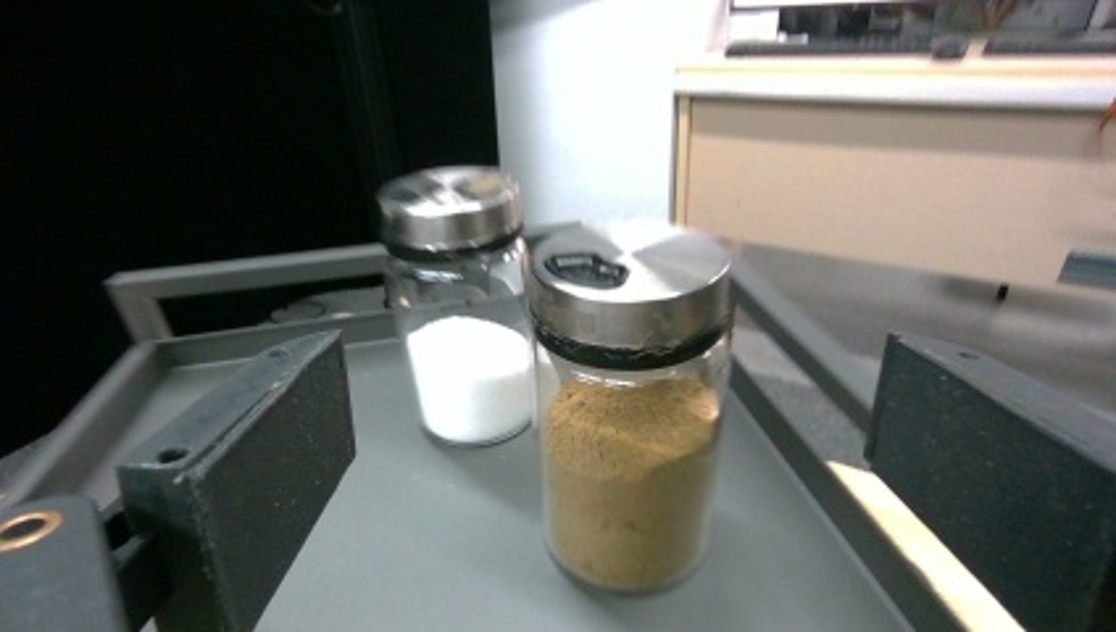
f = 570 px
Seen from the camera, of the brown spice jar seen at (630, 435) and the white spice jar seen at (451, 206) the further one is the white spice jar.
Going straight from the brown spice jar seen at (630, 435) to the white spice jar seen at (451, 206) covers 4.3 inches.
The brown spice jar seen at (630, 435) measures 2.1 inches across.
